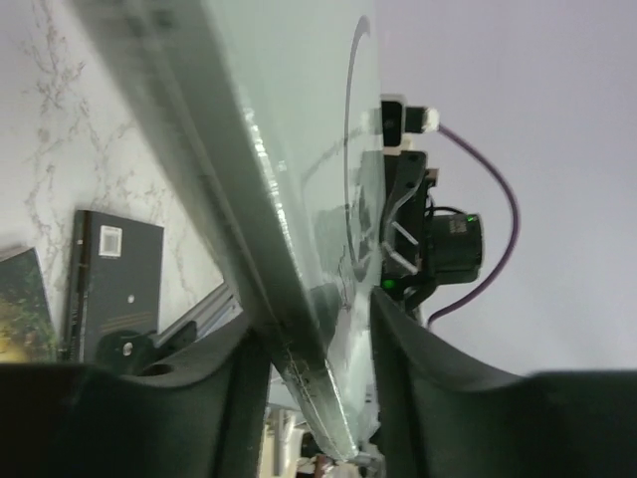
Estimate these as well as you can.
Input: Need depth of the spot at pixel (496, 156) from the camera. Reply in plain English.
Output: In this image, the depth of the spot at pixel (496, 156) is roughly 29.5 in.
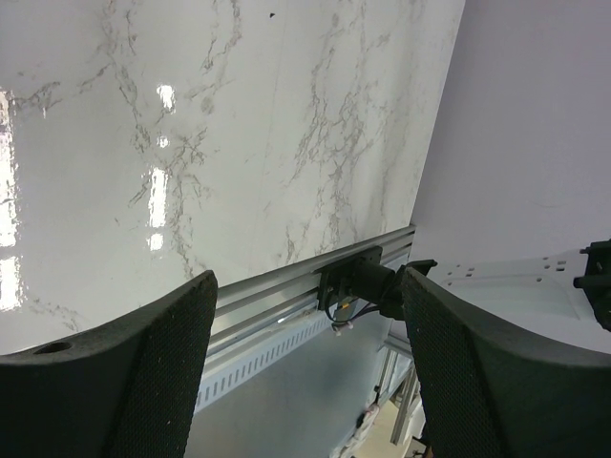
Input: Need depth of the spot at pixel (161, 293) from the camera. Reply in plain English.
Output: In this image, the depth of the spot at pixel (161, 293) is roughly 12.3 in.
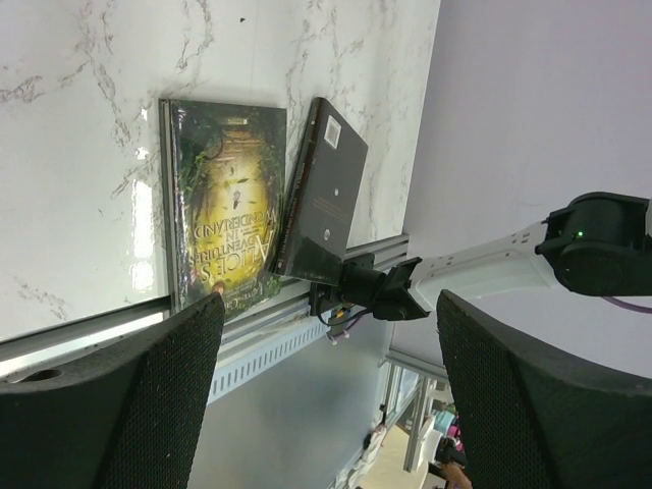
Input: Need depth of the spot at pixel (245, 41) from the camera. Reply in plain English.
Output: In this image, the depth of the spot at pixel (245, 41) is roughly 14.7 in.
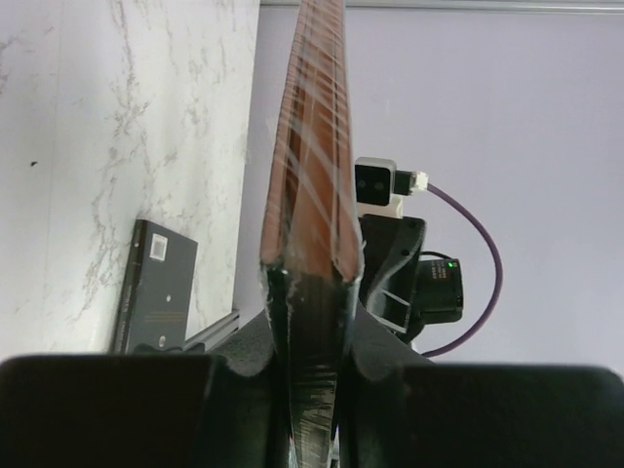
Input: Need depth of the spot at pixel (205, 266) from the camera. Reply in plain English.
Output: In this image, the depth of the spot at pixel (205, 266) is roughly 27.6 in.
